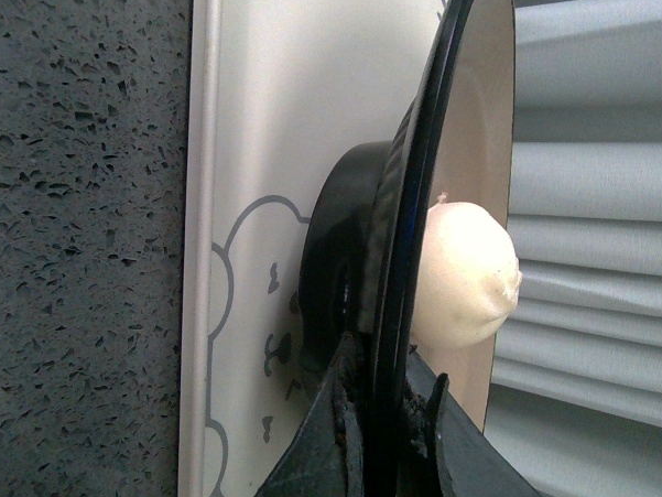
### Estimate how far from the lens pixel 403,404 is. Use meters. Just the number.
0.074

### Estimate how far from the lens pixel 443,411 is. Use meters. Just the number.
0.071

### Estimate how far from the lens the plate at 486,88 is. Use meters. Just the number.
0.185

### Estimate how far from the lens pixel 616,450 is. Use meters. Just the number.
0.357

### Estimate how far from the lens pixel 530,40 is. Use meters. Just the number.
0.346

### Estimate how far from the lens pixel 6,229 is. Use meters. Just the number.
0.082

